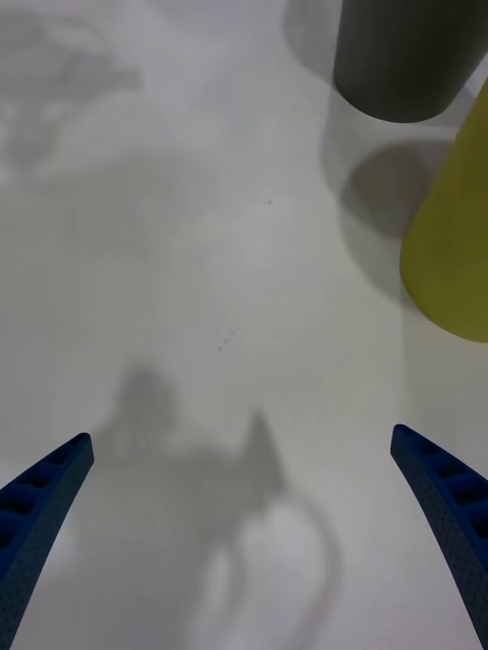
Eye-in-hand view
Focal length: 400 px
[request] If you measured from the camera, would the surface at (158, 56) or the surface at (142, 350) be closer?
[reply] The surface at (142, 350), I think.
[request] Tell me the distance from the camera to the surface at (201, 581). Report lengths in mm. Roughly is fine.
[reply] Its depth is about 299 mm.
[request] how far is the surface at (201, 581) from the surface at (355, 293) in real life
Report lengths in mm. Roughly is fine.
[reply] I get 280 mm.
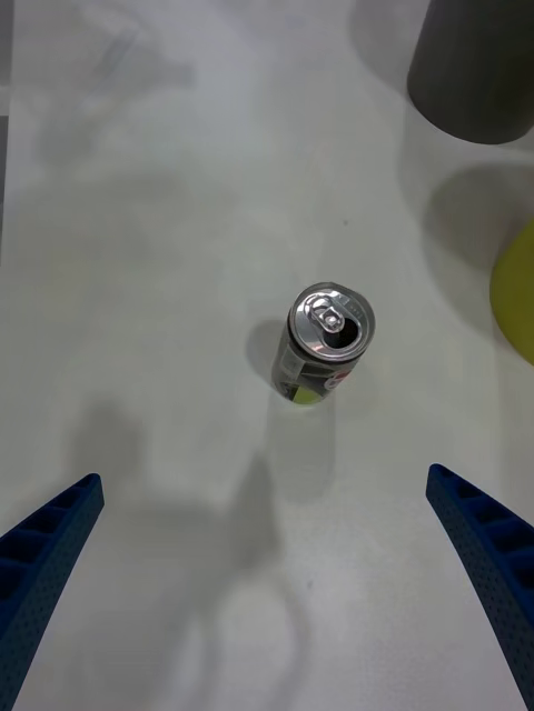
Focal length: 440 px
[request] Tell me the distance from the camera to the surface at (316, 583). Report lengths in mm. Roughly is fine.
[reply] Its depth is about 296 mm.
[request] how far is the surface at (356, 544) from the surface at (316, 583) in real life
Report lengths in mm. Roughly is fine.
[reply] I get 39 mm.
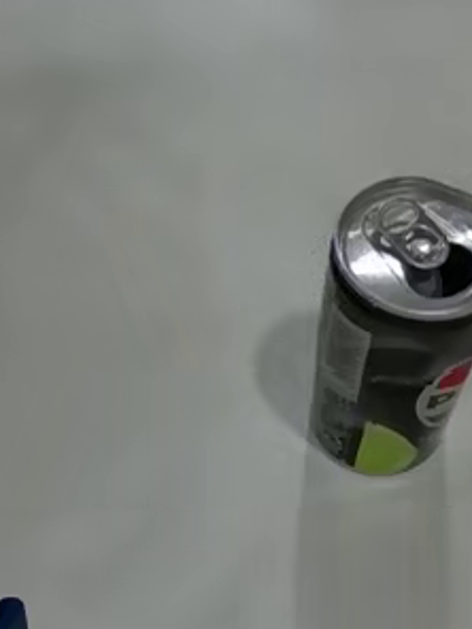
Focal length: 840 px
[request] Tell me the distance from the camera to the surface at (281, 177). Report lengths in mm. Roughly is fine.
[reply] Its depth is about 385 mm.
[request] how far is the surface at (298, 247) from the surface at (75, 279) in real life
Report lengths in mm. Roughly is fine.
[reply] I get 93 mm.
